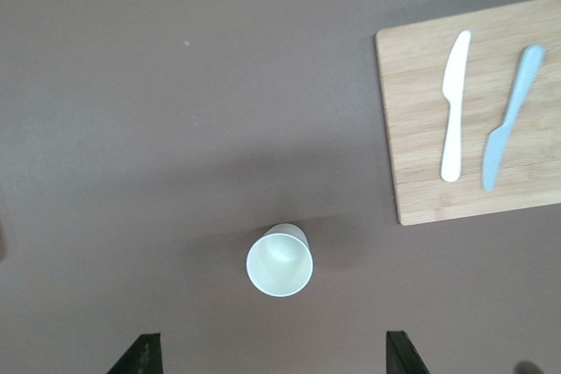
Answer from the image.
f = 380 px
the cutting board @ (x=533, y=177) horizontal side vs hand = right
vertical aim offset for the cutting board, gripper frame (inches; use signs: + is up) = +2.0
the cutting board along-axis offset from fingertips (inches) = 12.2
